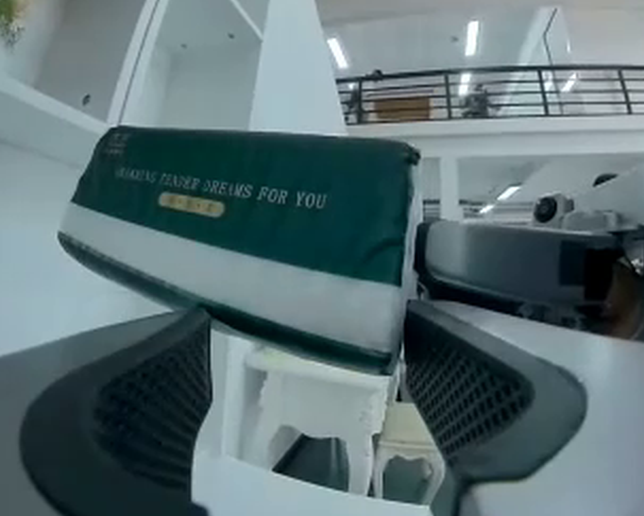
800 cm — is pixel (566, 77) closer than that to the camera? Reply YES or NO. YES.
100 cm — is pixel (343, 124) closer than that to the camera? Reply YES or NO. NO.
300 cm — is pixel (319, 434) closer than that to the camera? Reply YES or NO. YES.
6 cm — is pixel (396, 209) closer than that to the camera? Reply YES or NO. NO.
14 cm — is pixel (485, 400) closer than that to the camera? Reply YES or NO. YES.
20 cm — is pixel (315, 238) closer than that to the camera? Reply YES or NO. YES.
